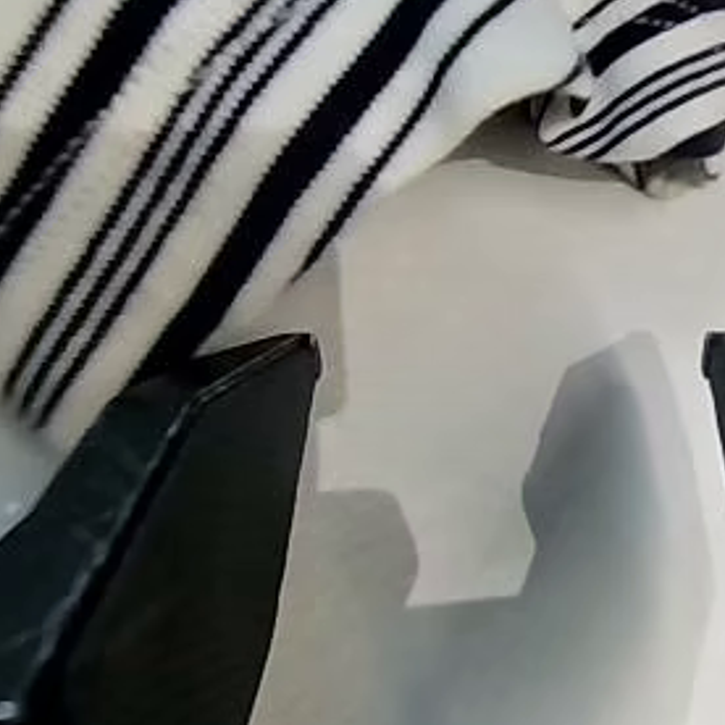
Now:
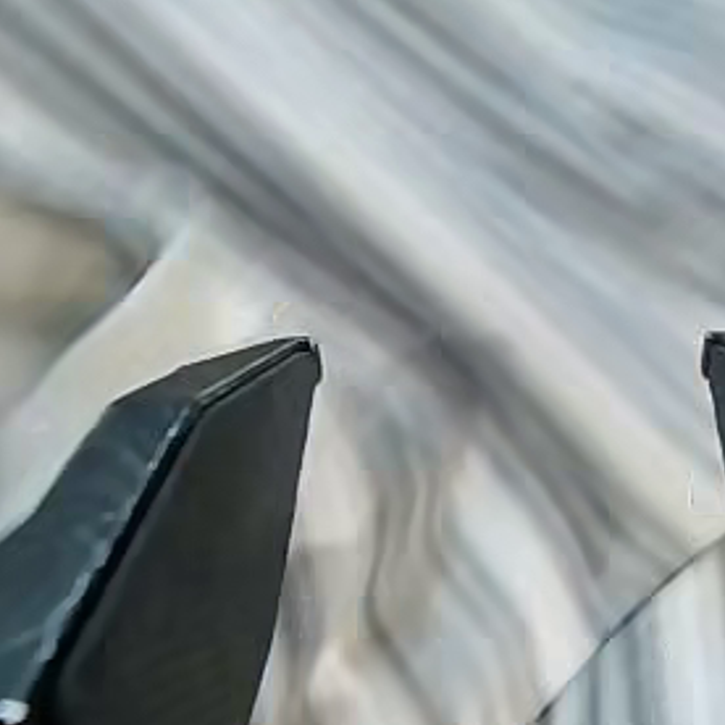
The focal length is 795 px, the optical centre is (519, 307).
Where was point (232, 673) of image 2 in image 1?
on the gripper
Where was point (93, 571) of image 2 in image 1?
on the gripper
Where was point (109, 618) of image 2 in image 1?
on the gripper
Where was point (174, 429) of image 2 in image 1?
on the gripper
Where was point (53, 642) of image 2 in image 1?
on the gripper
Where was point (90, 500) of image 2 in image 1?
on the gripper
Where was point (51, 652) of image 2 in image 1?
on the gripper
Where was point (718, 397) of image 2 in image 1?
on the gripper
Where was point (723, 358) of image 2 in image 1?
on the gripper
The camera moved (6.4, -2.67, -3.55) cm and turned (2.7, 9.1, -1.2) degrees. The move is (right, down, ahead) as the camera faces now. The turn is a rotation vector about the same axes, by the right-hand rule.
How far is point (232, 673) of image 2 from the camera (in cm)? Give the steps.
In image 1: it moves with the camera, so can't triangulate
Depth by eye ≈ 7.7 cm
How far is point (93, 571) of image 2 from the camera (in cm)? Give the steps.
In image 1: it moves with the camera, so can't triangulate
Depth by eye ≈ 5.7 cm
